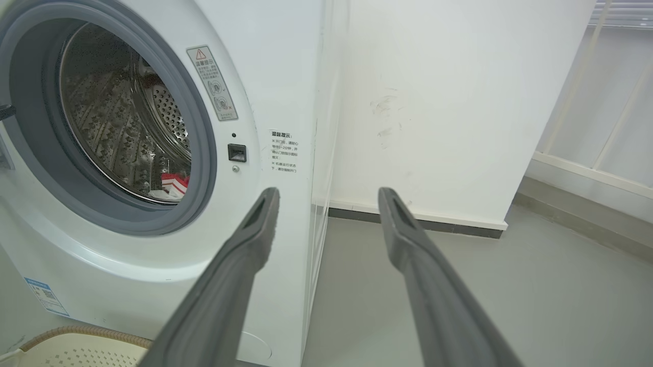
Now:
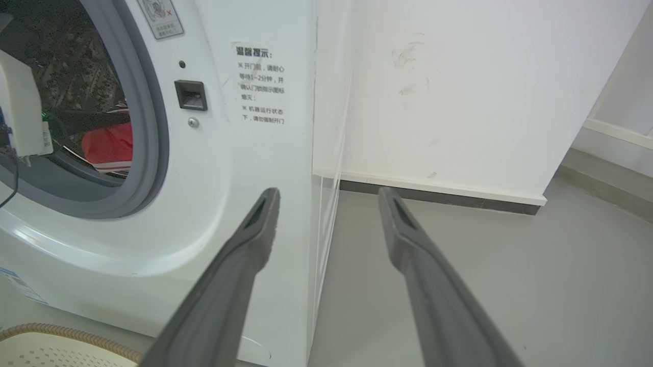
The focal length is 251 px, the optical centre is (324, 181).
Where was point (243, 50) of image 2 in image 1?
[276, 133]
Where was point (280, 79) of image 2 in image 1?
[295, 148]
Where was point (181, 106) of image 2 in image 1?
[229, 158]
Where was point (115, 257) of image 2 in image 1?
[150, 267]
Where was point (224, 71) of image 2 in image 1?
[263, 143]
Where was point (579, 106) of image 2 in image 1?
[525, 147]
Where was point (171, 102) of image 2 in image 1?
[223, 156]
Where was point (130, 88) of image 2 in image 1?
[196, 147]
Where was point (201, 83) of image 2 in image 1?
[244, 146]
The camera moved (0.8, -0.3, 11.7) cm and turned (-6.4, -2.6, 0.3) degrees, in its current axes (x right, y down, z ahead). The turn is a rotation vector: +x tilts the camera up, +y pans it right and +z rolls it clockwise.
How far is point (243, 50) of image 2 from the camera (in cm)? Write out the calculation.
Same point in image 1: (276, 133)
Lens distortion: small
With the camera's turn undone = (276, 133) rotated by (6.4, 2.6, -0.3) degrees = (286, 104)
Parallax in y = 104 − 50 = 54 px
Pixels from centre = 104 − 181 = -77 px
Depth = (focal length × move down − pixels from centre × move ahead) / parallax = (251 × (-0.3) − (-77) × 11.7) / 54 = (-75.3 − (-900.9)) / 54 = 825.6 / 54 = 15.3 cm
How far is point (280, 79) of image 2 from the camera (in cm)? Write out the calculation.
Same point in image 1: (295, 148)
Lens distortion: small
With the camera's turn undone = (295, 148) rotated by (6.4, 2.6, -0.3) degrees = (306, 119)
Parallax in y = 119 − 79 = 40 px
Pixels from centre = 119 − 181 = -62 px
Depth = (focal length × move down − pixels from centre × move ahead) / parallax = (251 × (-0.3) − (-62) × 11.7) / 40 = (-75.3 − (-725.4)) / 40 = 650.1 / 40 = 16.3 cm
